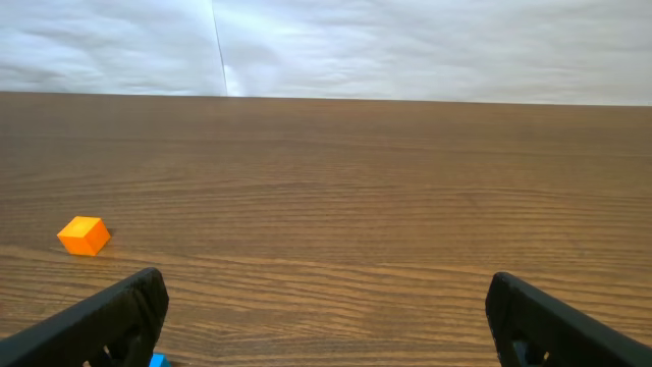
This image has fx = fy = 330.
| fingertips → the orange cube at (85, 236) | 30 centimetres |
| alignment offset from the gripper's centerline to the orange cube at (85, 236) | 23 centimetres left, 11 centimetres down |
